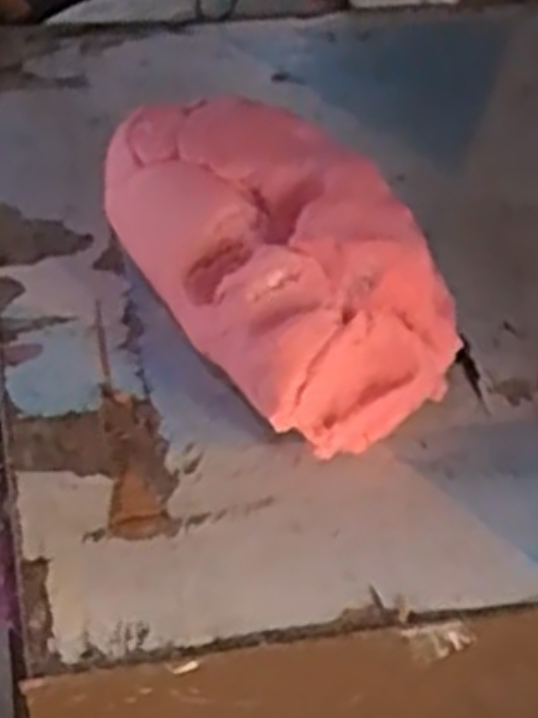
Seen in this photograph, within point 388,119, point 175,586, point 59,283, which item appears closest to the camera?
point 175,586

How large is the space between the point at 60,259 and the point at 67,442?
0.158 metres

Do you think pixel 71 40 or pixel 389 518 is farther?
pixel 71 40

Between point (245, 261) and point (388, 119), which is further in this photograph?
point (388, 119)

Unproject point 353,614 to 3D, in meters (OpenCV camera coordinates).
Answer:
(0.034, 0.102, 0.468)

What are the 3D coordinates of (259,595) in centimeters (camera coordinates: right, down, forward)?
(-0.4, 9.6, 47.6)

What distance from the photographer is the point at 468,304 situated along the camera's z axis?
0.626 meters

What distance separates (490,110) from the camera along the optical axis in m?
0.833

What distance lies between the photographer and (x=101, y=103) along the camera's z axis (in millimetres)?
805

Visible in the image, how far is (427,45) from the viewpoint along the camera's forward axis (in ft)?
2.954

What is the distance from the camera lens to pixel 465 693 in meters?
0.496

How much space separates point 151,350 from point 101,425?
0.067 m

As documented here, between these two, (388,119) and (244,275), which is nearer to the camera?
(244,275)

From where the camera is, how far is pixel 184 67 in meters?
0.843

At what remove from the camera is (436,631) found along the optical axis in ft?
1.532

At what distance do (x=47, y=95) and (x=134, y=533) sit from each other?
1.315 feet

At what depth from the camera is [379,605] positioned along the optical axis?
1.544 ft

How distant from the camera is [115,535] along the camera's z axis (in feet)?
1.632

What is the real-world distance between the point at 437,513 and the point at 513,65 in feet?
1.458

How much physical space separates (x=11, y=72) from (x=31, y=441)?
1.227 feet

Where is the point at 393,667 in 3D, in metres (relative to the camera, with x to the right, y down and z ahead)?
(0.051, 0.125, 0.473)

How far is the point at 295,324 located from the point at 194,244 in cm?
7.6

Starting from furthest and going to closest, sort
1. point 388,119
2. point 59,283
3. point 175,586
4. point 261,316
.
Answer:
point 388,119, point 59,283, point 261,316, point 175,586
